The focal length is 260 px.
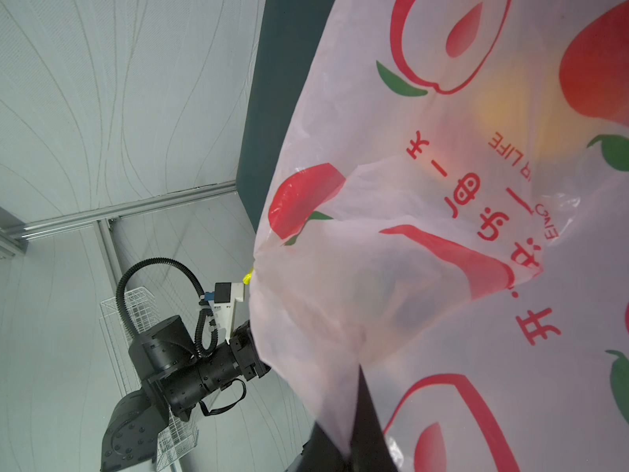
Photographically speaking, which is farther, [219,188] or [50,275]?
[219,188]

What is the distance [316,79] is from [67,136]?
0.644 m

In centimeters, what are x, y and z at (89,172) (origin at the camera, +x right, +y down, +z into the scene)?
(-53.2, -14.2, 67.4)

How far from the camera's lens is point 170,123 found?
64.9 cm

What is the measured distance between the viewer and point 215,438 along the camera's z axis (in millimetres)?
722

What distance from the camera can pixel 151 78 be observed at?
0.533 m

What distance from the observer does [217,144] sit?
0.795m

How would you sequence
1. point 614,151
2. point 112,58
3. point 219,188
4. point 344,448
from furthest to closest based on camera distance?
point 219,188, point 112,58, point 614,151, point 344,448

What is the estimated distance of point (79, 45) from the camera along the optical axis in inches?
17.21

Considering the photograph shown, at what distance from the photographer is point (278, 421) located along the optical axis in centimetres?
77.5

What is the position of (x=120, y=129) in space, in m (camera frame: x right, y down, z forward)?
(-0.417, -0.214, 0.606)

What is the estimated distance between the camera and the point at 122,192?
0.786 metres

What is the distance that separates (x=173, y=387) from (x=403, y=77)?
0.451 meters

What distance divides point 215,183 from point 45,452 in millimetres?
737

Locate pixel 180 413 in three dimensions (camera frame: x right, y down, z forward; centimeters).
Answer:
(-19.2, 24.0, 40.3)

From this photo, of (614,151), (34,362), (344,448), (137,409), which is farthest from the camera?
(34,362)

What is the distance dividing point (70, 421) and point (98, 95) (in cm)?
67.7

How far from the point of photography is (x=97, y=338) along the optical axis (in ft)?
2.393

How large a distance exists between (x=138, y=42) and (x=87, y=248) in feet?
1.885

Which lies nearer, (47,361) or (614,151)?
(614,151)

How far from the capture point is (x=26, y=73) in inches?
17.28

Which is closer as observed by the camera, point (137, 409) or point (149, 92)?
point (137, 409)

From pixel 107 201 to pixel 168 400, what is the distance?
63.2 cm
